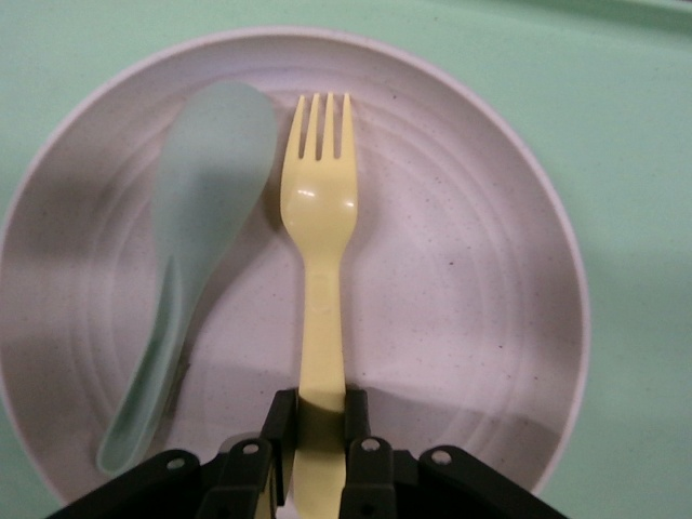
Distance of pixel column 57, row 196 from the lens? Answer in cm.
13.6cm
Checking: how far is the fork from my camera right now? Answer in cm.
13.8cm
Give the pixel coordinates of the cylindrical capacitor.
Not visible
Point to a plate.
column 465, row 281
depth of the grey-green spoon
Answer in cm.
13.0cm
